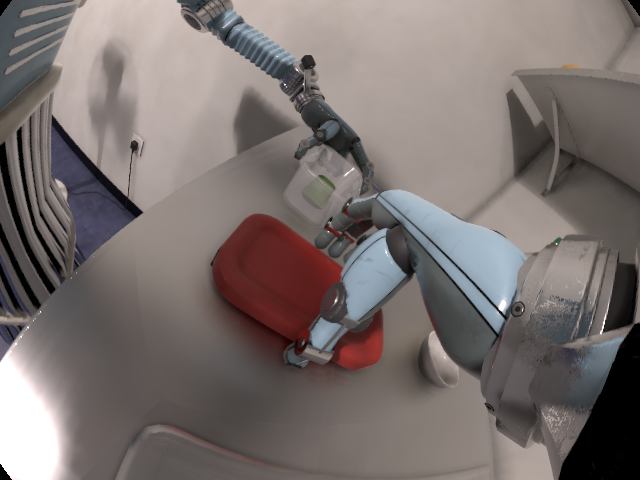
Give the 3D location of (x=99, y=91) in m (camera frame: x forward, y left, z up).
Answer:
(0.625, 1.099, 0.740)

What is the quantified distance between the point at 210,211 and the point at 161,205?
0.049m

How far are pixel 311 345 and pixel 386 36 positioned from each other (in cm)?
74.7

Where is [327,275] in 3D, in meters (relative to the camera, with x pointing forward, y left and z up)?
(0.223, -0.007, -0.034)

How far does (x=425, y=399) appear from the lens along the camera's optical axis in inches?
8.80

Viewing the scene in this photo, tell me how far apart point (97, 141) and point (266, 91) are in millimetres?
1055

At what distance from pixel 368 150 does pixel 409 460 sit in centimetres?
72.6

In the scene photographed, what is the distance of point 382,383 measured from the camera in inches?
8.02

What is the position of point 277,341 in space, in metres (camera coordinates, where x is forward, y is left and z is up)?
(0.169, 0.033, -0.079)

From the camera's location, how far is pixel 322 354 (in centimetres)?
12.8

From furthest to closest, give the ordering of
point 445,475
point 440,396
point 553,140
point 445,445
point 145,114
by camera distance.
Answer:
point 145,114
point 553,140
point 440,396
point 445,445
point 445,475

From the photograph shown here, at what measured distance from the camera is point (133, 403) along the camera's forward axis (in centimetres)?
7.7

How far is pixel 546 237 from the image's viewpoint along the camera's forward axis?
404 mm

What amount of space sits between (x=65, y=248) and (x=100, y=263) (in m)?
0.363

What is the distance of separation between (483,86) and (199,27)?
2.534ft

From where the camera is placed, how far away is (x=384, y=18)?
1.433 feet

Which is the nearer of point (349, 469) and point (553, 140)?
point (349, 469)

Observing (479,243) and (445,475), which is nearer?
(479,243)

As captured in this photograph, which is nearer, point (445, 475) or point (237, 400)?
point (237, 400)

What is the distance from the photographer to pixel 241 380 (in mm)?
130

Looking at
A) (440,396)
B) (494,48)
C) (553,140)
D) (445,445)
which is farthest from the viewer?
(553,140)

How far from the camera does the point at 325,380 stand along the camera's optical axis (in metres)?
0.170

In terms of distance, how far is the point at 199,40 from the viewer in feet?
1.713
